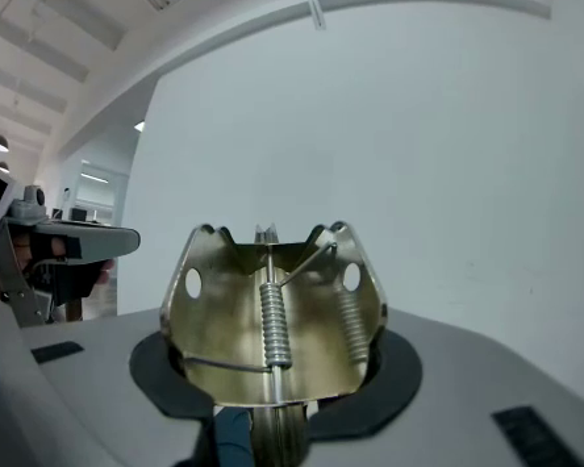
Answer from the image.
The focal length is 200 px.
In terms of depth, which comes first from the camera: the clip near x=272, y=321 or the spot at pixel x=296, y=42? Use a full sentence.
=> Of the clip near x=272, y=321 and the spot at pixel x=296, y=42, the shallower in depth is the clip near x=272, y=321.
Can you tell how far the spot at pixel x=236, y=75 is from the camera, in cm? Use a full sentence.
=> The estimated depth of the spot at pixel x=236, y=75 from the camera is 64.7 cm.
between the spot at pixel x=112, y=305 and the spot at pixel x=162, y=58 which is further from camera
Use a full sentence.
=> Of the pair the spot at pixel x=112, y=305 and the spot at pixel x=162, y=58, the one farther out is the spot at pixel x=112, y=305.
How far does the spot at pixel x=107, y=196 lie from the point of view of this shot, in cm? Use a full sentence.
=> Looking through the camera, the spot at pixel x=107, y=196 is about 350.6 cm away.
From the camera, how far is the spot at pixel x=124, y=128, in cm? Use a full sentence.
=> Relative to the camera, the spot at pixel x=124, y=128 sits at a depth of 247.5 cm.
